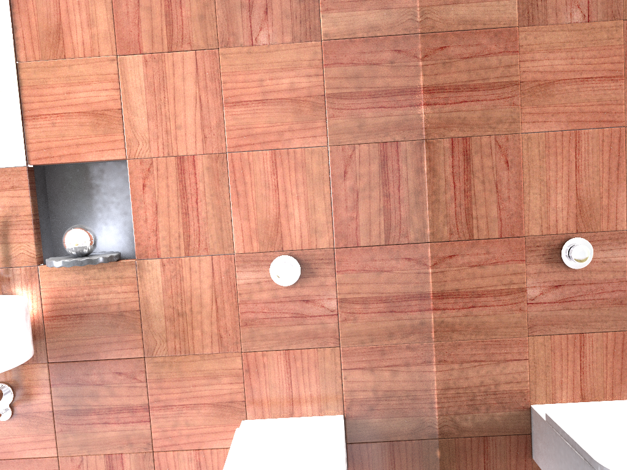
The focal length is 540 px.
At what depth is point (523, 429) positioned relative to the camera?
3.05ft

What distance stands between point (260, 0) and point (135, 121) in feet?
1.75

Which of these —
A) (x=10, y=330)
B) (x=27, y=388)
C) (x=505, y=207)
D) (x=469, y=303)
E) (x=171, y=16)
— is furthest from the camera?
(x=27, y=388)

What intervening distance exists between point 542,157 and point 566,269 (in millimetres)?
167

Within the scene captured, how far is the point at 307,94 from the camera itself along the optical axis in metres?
1.67

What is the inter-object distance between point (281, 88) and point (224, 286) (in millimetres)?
645

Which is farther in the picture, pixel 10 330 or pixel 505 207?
pixel 10 330

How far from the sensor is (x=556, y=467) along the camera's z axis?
799mm

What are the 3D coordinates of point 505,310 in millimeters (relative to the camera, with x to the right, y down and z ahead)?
(350, 138, 990)

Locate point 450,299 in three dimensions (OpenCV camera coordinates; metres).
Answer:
(0.36, 0.17, 1.43)

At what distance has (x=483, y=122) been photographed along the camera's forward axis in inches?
41.5

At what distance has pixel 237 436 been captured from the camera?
5.21 feet

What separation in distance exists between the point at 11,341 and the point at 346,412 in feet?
3.31

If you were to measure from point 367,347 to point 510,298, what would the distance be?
821 millimetres

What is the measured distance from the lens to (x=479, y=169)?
1101 millimetres

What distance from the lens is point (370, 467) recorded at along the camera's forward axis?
1.76 m

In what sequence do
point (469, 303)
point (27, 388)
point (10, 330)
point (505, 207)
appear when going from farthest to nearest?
point (27, 388)
point (10, 330)
point (469, 303)
point (505, 207)

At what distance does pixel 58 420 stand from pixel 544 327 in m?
1.59

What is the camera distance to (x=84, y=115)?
1.69 metres

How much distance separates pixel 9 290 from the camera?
1.74 m

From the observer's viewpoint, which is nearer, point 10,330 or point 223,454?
point 10,330

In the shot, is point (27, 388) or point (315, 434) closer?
point (315, 434)

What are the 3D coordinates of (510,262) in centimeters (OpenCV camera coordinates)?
(34, 5, 95)
